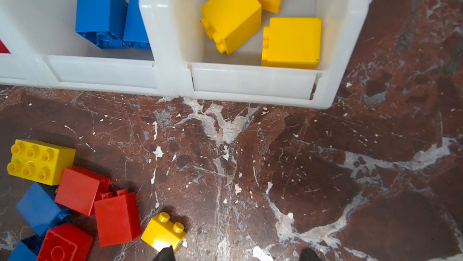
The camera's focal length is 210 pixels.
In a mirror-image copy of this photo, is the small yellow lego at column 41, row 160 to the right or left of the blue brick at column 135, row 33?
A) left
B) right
B
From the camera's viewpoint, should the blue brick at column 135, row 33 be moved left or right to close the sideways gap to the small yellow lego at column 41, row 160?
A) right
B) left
B
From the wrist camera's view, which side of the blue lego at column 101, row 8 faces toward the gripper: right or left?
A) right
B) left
A
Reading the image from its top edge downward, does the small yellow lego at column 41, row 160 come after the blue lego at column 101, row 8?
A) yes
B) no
A
